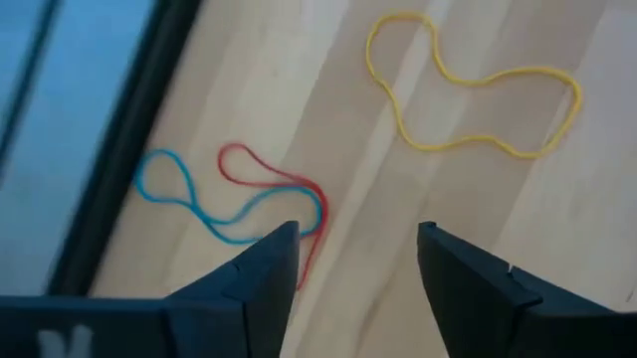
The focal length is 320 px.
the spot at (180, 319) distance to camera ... 1.4 inches
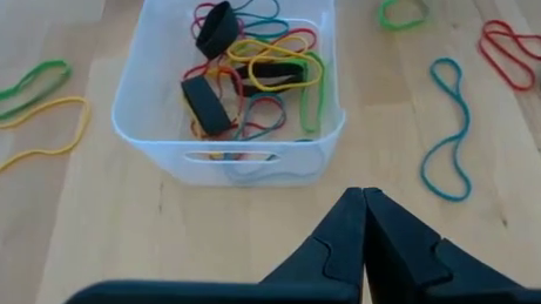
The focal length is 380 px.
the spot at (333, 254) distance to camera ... 2.6 inches
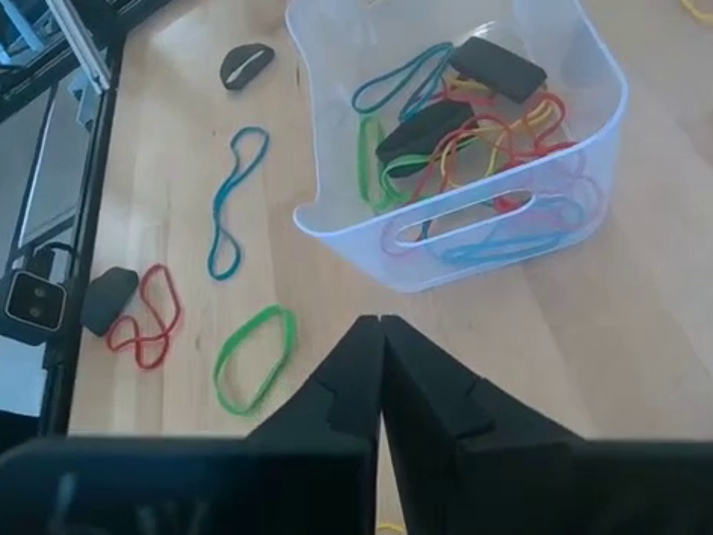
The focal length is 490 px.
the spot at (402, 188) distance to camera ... 11.8 inches
